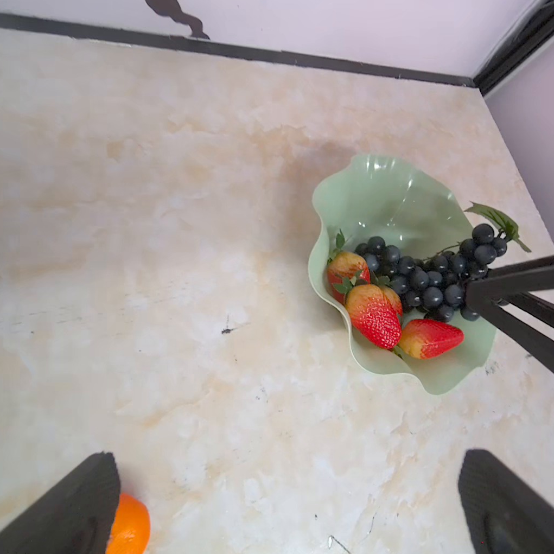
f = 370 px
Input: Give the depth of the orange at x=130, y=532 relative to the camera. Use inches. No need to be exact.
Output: 9
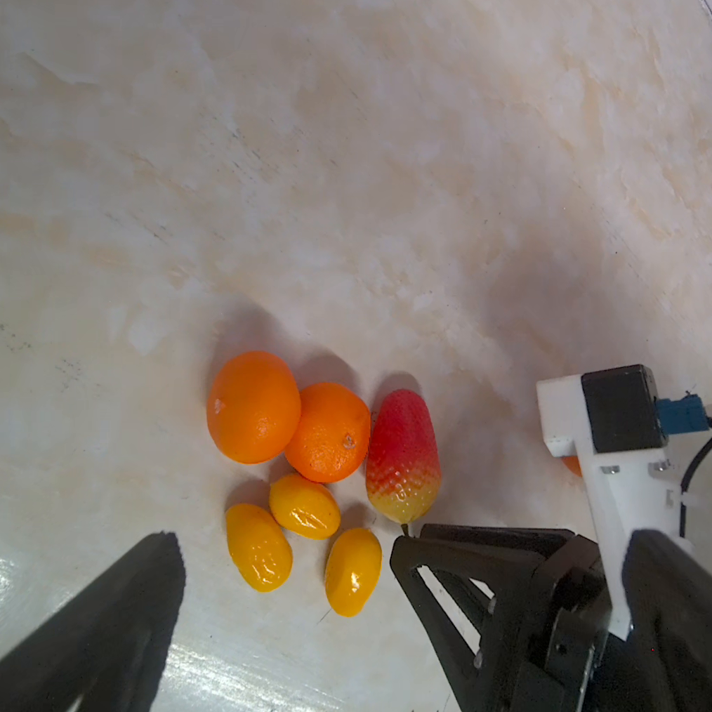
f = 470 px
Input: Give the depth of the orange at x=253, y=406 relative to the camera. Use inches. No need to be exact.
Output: 7
